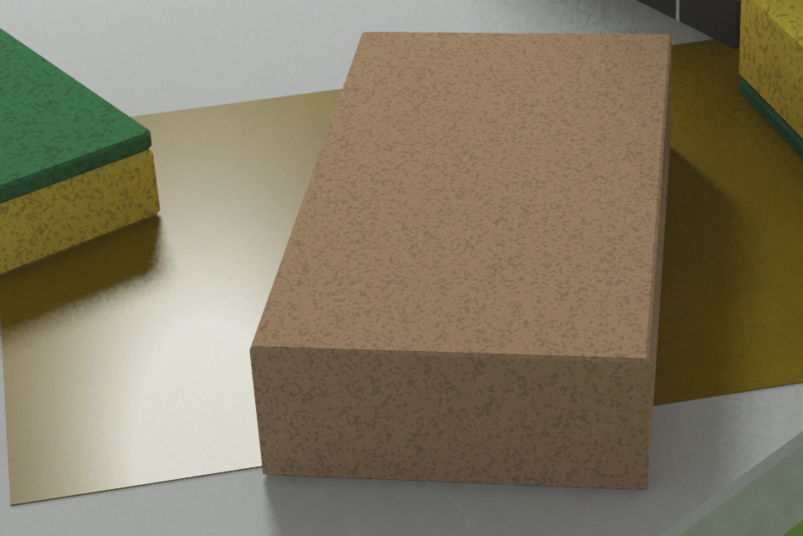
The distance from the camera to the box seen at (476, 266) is 55.5 centimetres.
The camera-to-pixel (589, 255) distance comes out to 55.7 centimetres.
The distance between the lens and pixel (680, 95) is 72.0 centimetres.
